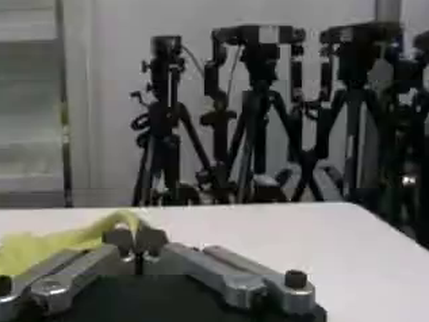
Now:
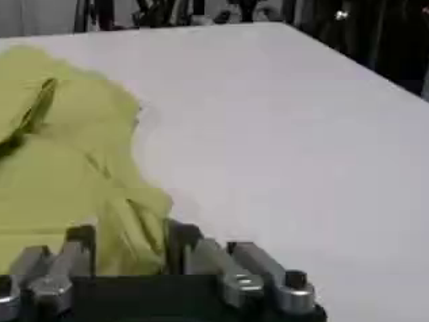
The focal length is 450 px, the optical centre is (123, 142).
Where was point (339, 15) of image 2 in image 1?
[405, 181]
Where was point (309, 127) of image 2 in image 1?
out of view
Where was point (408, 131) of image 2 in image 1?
out of view
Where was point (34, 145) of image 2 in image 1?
out of view
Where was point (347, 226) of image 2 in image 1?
out of view
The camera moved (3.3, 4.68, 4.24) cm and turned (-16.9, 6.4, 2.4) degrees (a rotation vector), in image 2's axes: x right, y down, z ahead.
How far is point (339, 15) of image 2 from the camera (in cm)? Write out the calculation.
In image 1: (405, 181)
Lens distortion: small
Corrected for the turn = (405, 181) rotated by (16.9, -6.4, -2.4) degrees = (343, 38)
Parallax in y = 38 - 15 = 23 px
Pixels from centre = 38 - 142 = -104 px
Depth = (focal length * move down - pixels from centre * move ahead) / parallax = (450 * 4.68 - (-104) * 4.24) / 23 = (2106 - (-440.96)) / 23 = 2546.96 / 23 = 110.7 cm
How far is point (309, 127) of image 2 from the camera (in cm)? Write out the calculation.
In image 1: out of view, so can't triangulate
Depth by eye ~ 34.8 cm
